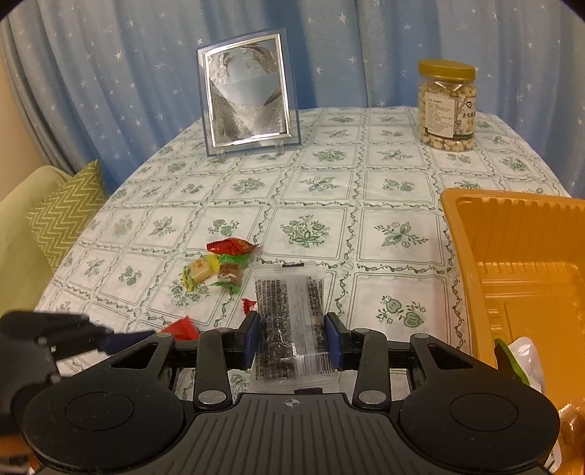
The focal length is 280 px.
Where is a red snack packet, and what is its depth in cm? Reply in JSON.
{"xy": [232, 246], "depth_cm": 27.0}
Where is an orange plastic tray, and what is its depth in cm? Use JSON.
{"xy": [519, 244], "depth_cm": 18.8}
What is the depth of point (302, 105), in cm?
62.1
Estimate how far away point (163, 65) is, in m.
0.604
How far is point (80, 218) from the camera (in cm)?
73.7
